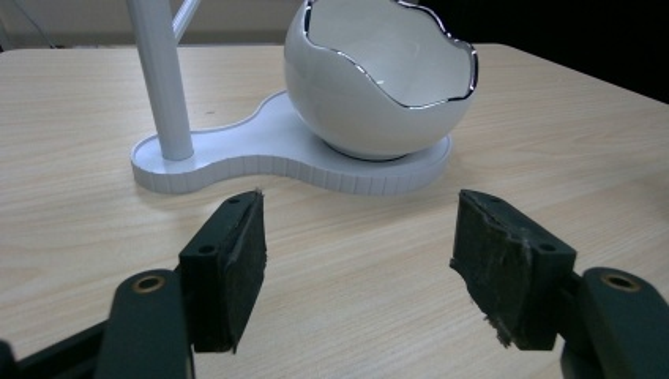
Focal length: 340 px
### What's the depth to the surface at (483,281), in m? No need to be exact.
About 0.09m

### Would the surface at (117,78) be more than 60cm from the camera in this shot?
No

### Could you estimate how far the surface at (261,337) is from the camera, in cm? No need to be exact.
About 15cm

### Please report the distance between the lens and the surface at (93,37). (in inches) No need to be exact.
About 52in

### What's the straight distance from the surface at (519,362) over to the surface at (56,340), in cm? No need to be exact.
About 20cm

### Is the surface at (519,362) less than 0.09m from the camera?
No

